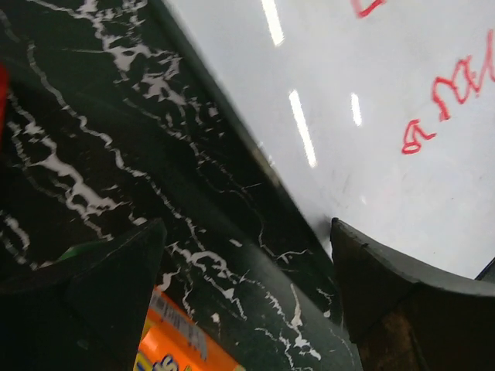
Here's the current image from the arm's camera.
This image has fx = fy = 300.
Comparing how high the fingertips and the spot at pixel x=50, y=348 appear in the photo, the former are higher.
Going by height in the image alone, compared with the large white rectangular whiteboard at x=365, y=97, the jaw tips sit lower.
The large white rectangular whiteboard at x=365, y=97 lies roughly 3.3 in from the fingertips.
